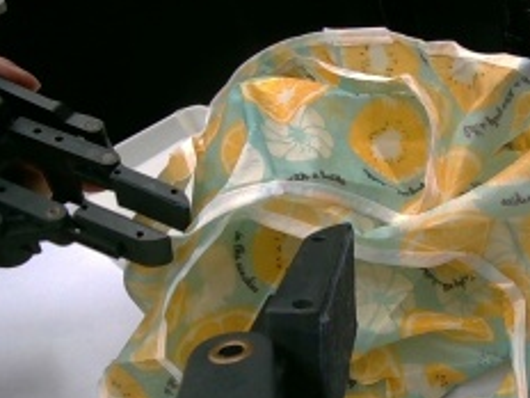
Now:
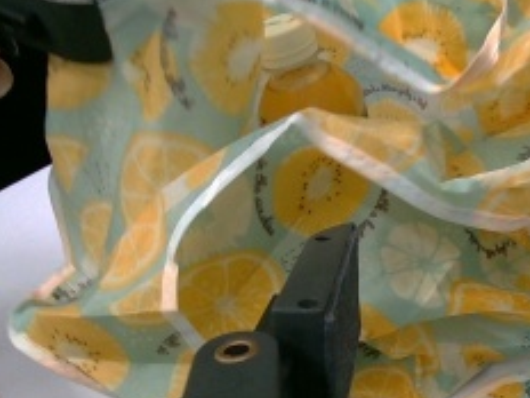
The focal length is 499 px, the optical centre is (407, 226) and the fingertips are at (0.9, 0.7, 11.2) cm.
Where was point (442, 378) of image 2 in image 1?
out of view
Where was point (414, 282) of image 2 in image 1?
[370, 313]
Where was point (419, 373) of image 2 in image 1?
[389, 397]
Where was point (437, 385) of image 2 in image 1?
out of view
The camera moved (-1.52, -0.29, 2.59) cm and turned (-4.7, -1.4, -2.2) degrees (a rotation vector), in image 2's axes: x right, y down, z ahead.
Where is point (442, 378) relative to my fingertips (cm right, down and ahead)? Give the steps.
Match in image 1: out of view, so can't triangulate
Depth ≈ 25.2 cm
Right of the camera = (x − centre x) × depth ÷ focal length = (442 − 407) × 25.2 ÷ 499 = 1.8 cm
Down from the camera = (y − centre y) × depth ÷ focal length = (378 − 226) × 25.2 ÷ 499 = 7.7 cm
Offset = (right, down, depth) − fingertips = (1.8, 7.7, 25.2) − (0.9, 0.7, 11.2) = (0.9, 7.0, 14.0) cm
Between the fingers? no
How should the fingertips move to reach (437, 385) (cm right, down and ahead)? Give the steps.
Match in image 1: out of view, so can't triangulate
Depth ≈ 25.3 cm
Right of the camera = (x − centre x) × depth ÷ focal length = (437 − 407) × 25.3 ÷ 499 = 1.5 cm
Down from the camera = (y − centre y) × depth ÷ focal length = (385 − 226) × 25.3 ÷ 499 = 8.1 cm
Offset = (right, down, depth) − fingertips = (1.5, 8.1, 25.3) − (0.9, 0.7, 11.2) = (0.6, 7.4, 14.1) cm
Between the fingers? no
